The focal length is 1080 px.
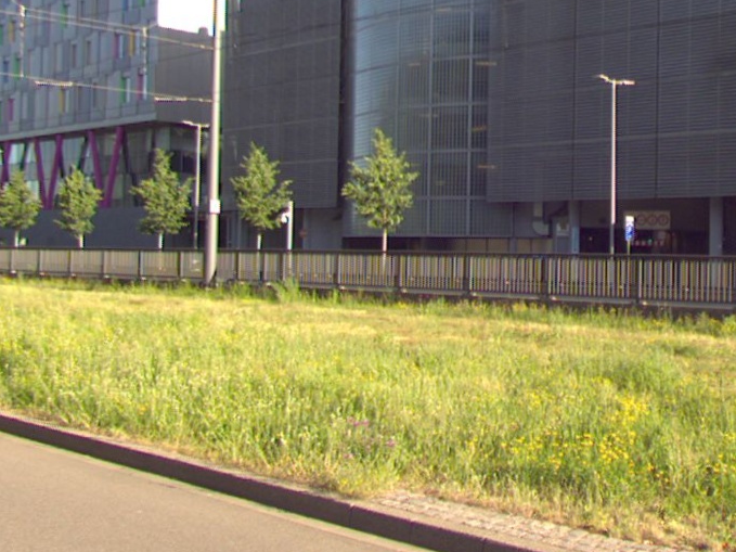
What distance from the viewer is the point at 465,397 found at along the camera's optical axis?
10.6 m

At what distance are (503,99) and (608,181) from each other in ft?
29.6

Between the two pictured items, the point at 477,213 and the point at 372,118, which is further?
the point at 372,118

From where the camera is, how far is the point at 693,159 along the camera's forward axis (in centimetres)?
5070

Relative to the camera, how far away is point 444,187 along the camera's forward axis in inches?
2484

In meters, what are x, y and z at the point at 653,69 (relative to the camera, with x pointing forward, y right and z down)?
(52.49, 14.33, -10.05)

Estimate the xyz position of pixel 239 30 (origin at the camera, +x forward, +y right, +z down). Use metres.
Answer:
(79.85, -9.11, -17.28)

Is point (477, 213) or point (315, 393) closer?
point (315, 393)

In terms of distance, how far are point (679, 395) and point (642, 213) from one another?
172ft

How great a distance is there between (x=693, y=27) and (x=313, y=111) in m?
29.9

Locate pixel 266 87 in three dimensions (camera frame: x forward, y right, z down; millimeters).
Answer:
(77563, -6910, -12985)

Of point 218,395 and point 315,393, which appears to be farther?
point 315,393

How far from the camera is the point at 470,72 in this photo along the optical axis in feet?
204

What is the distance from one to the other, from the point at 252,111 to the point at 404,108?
56.6ft

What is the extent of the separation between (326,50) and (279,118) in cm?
596

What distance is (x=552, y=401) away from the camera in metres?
9.62

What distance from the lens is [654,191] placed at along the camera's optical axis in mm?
52453

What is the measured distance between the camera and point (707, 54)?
51.2 meters

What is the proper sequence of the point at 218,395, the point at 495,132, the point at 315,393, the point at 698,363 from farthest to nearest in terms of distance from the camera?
the point at 495,132 > the point at 698,363 > the point at 315,393 > the point at 218,395

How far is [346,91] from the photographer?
71859 millimetres

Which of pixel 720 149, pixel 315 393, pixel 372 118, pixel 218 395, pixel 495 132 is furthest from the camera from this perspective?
pixel 372 118

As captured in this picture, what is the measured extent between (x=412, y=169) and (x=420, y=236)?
13.1ft

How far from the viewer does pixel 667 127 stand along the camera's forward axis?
51532 millimetres
